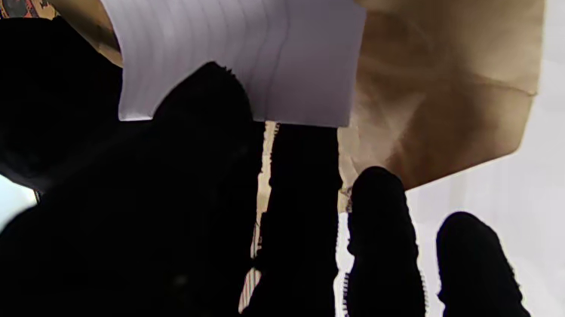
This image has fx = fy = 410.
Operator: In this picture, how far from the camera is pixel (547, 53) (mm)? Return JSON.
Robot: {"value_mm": 400}
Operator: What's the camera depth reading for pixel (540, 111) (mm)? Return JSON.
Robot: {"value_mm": 421}
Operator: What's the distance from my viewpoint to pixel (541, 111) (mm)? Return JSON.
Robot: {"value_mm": 420}
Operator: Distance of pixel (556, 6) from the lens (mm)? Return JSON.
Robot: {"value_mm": 382}
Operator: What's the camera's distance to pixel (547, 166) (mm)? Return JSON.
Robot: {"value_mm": 432}
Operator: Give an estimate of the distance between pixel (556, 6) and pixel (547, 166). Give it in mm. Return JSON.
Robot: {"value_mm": 163}
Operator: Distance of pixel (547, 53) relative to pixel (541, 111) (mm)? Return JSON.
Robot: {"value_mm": 60}
